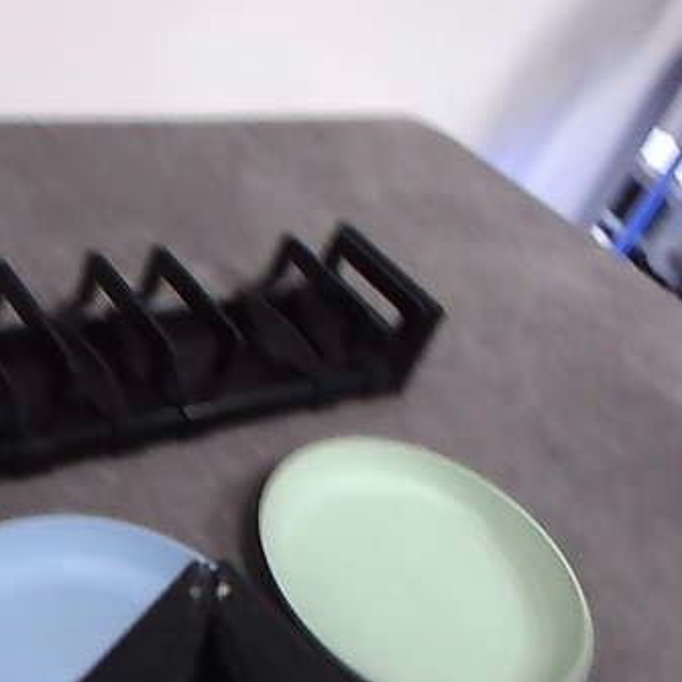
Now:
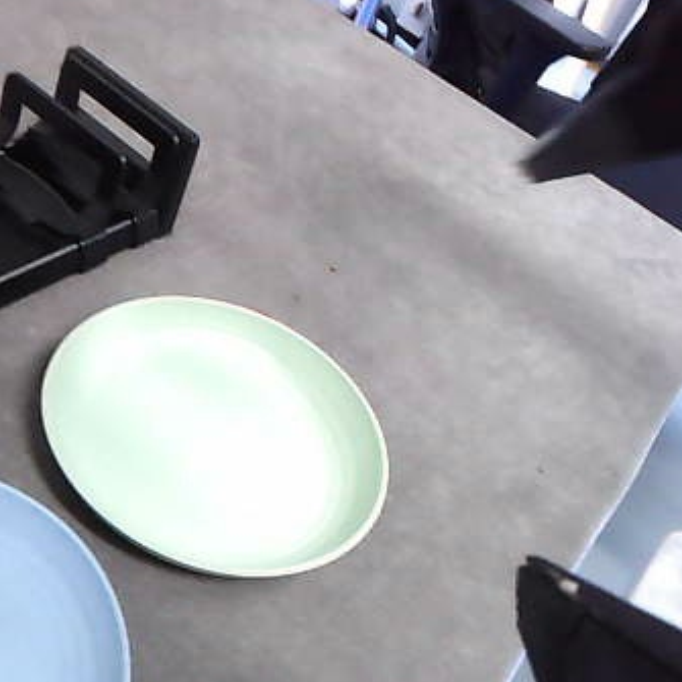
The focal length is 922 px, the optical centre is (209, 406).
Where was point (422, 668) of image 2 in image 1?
out of view
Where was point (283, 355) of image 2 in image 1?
[494, 521]
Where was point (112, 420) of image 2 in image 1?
[320, 541]
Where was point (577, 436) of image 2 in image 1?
out of view
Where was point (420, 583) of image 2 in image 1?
out of view
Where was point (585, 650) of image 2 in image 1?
on the gripper
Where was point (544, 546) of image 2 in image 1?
out of view
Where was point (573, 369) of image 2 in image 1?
out of view
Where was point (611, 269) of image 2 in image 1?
out of view
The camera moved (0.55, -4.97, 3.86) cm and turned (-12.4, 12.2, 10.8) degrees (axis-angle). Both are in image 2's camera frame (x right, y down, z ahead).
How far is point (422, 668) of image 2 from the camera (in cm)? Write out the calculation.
In image 1: out of view, so can't triangulate
Estimated depth ≈ 47.3 cm
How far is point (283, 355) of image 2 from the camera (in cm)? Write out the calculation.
In image 1: (494, 521)
Lens distortion: small
Without the rotation = (494, 521) rotated by (12.4, -12.2, -10.8) degrees = (287, 285)
Disparity in y = 285 - 355 = -70 px
Pixels from centre = 285 - 406 = -121 px
Depth = (focal length * move down - pixels from centre * move ahead) / disparity = (922 * (-4.97) - (-121) * 3.86) / (-70) = (-4582.34 - (-467.06)) / (-70) = -4115.28 / (-70) = 58.8 cm
